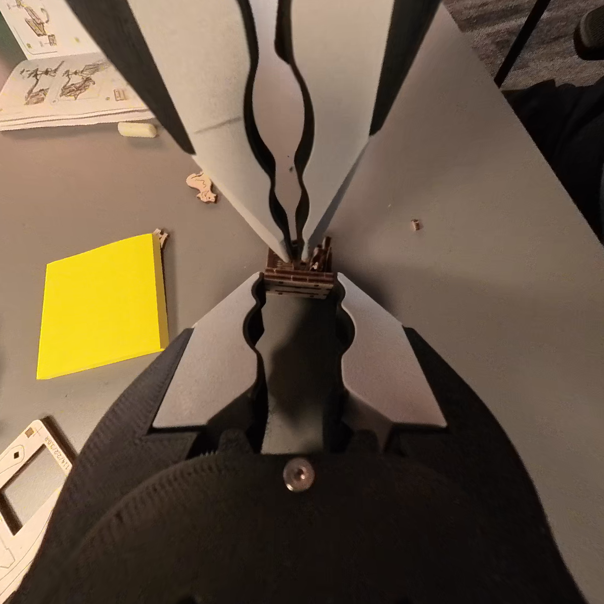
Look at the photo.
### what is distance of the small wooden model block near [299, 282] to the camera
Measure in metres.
About 0.126 m from the camera.

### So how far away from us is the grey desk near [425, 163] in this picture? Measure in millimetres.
I'd say 171 mm.

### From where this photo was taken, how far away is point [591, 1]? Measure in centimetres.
About 111.4 cm.

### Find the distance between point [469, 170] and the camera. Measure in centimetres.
16.7 cm or so.

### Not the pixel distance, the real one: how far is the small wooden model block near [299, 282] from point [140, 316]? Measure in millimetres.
Looks like 101 mm.

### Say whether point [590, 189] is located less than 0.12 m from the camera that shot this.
no

